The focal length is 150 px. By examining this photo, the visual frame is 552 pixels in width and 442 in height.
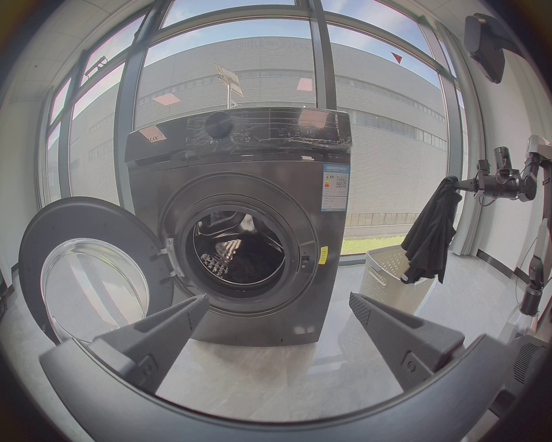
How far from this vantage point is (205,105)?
80.2 centimetres

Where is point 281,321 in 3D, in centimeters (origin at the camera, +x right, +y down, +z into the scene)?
(2.2, 35.4, 46.5)

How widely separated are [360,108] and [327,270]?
1040 millimetres

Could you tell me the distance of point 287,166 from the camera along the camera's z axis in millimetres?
313

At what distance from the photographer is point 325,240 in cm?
37.3

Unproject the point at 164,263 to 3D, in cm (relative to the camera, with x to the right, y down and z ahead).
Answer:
(-30.6, 11.9, 34.4)

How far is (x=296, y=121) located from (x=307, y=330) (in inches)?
26.71

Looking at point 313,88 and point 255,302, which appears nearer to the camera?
point 255,302

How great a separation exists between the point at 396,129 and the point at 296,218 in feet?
3.908

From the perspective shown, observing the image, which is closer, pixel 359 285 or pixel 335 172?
pixel 335 172

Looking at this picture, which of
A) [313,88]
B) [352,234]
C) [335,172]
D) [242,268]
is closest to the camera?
[335,172]

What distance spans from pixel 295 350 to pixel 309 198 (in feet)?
2.094

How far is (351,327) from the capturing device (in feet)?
1.953

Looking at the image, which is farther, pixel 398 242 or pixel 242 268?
pixel 398 242

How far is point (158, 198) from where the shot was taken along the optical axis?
32.8cm

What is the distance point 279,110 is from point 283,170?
0.444 ft

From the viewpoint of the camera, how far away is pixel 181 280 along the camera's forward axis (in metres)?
0.417

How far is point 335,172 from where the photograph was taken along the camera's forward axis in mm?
320

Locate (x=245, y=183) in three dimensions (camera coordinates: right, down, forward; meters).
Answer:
(-0.067, -0.084, 0.327)

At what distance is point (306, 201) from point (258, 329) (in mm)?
488

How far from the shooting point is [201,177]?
316mm

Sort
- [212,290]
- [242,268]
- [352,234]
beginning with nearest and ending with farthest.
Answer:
[212,290] → [242,268] → [352,234]

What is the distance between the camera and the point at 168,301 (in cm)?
35.3
